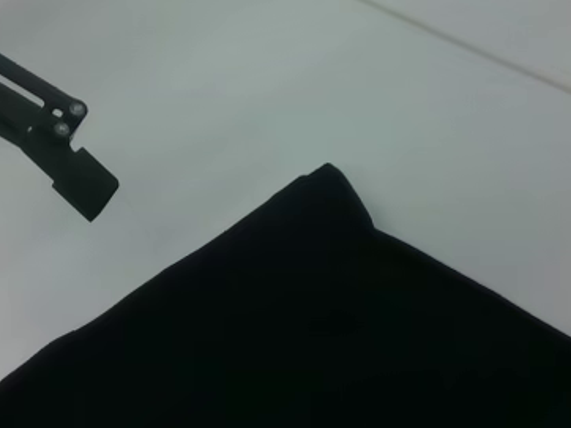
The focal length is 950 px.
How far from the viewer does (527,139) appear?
469mm

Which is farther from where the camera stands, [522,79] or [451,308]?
[522,79]

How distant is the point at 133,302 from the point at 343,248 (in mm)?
100

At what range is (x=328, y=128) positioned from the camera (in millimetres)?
507

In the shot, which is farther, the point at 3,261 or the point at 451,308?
the point at 3,261

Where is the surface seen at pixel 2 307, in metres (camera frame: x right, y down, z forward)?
(-0.137, 0.045, 0.459)

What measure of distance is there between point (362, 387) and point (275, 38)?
262 millimetres

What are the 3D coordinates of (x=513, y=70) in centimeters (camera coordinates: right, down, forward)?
(12.0, -7.6, 50.8)

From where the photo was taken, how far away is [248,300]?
42.9cm

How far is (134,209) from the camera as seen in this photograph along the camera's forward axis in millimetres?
491

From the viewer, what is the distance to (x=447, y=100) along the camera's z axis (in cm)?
50.2

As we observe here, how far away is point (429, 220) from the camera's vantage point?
44.4 centimetres

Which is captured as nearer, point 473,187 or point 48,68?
point 473,187

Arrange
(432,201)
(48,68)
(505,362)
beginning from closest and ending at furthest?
(505,362) < (432,201) < (48,68)

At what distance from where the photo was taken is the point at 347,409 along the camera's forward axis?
14.94 inches

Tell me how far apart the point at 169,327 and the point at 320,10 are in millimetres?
253

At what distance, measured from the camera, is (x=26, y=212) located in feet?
1.666

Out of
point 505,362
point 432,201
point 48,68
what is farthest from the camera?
point 48,68

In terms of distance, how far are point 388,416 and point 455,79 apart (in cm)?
21.0

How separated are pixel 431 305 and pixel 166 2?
0.326 metres

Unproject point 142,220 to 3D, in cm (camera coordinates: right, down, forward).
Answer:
(-7.3, 0.3, 48.4)

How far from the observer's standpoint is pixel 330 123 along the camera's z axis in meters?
0.508

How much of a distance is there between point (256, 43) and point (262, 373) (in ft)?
0.815
